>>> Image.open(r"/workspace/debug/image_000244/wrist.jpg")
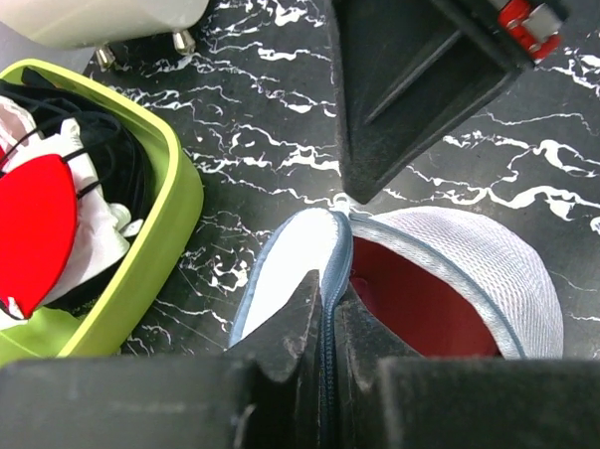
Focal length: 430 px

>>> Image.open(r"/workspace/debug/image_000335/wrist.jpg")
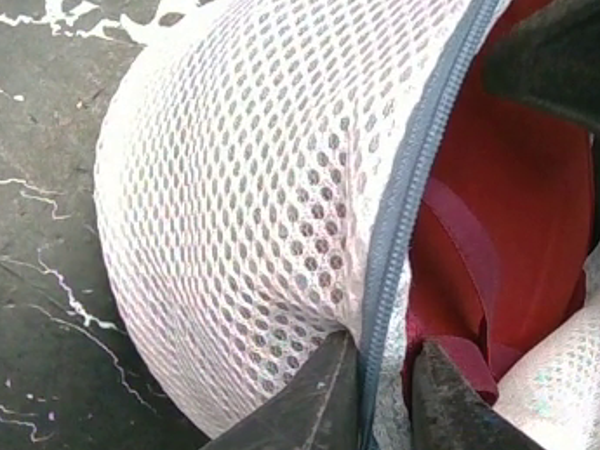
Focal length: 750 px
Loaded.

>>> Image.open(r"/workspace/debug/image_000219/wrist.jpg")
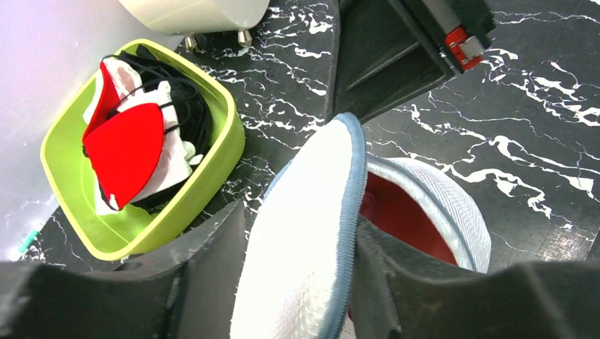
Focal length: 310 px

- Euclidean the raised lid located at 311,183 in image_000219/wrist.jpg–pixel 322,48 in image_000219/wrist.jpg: 38.6 centimeters
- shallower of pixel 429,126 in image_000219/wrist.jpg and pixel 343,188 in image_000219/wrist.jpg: Pixel 343,188 in image_000219/wrist.jpg
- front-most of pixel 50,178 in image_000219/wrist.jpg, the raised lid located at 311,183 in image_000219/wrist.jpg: The raised lid located at 311,183 in image_000219/wrist.jpg
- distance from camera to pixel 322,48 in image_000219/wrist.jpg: 47.6 centimeters
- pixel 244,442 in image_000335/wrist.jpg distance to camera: 9.0 centimeters
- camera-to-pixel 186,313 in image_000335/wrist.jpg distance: 17.9 centimeters
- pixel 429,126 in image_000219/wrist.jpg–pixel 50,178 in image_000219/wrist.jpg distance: 56.4 centimeters
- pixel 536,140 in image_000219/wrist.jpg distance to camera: 31.7 centimeters
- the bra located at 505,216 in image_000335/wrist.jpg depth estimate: 19.2 centimeters
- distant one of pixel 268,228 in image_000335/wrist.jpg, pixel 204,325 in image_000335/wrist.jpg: Pixel 204,325 in image_000335/wrist.jpg
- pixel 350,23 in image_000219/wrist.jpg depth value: 15.3 centimeters
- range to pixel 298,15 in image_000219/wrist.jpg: 52.6 centimeters
